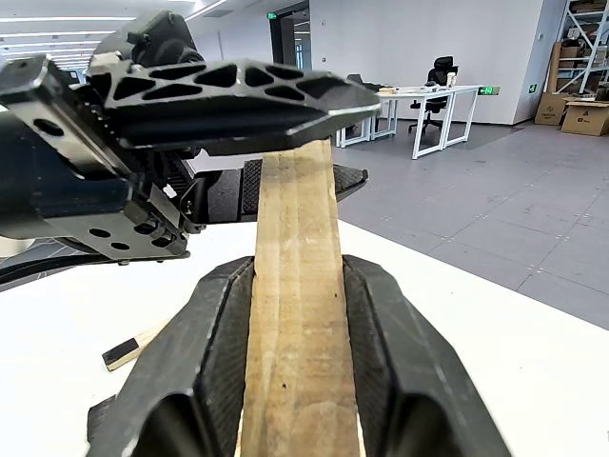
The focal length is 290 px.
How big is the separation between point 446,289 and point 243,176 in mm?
360

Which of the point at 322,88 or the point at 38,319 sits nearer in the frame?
the point at 322,88

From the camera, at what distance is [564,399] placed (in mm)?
268

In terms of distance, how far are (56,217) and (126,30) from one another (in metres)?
0.10

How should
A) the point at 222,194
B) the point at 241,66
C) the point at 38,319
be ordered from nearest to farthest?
the point at 241,66
the point at 222,194
the point at 38,319

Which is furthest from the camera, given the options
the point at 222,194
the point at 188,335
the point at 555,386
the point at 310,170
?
the point at 555,386

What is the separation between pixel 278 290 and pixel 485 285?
41.7 cm

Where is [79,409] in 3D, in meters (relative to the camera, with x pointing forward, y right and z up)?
(0.298, -0.230, -0.169)

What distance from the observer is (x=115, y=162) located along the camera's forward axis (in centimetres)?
8.9

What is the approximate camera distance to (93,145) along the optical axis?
0.08 m

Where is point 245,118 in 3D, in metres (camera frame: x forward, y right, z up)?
(0.088, -0.017, 0.039)

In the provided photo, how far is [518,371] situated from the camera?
11.68 inches

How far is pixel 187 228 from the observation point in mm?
142

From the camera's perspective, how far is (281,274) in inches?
3.86

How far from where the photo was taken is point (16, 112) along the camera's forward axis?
0.07 m

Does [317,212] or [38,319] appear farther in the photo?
[38,319]

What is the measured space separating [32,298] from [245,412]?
58.7 centimetres

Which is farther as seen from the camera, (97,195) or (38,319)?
(38,319)

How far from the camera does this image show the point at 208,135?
0.09 meters

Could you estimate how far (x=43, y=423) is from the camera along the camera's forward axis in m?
0.29

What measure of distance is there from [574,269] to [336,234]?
2059mm

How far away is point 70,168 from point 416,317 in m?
0.11

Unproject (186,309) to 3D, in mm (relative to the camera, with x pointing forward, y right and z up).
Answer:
(70, -27, -15)
